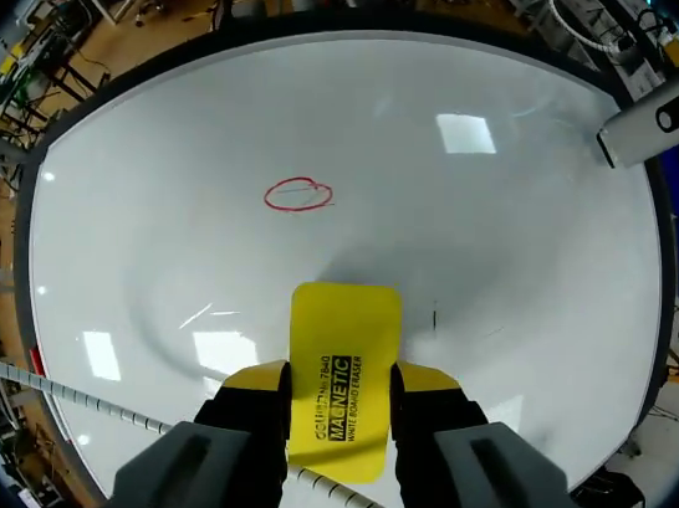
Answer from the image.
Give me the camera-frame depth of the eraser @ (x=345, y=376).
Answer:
9.4cm.
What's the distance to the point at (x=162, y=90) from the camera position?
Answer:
16.3cm.
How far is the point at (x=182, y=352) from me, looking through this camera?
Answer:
14.8cm.
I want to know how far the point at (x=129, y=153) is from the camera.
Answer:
15.8cm.
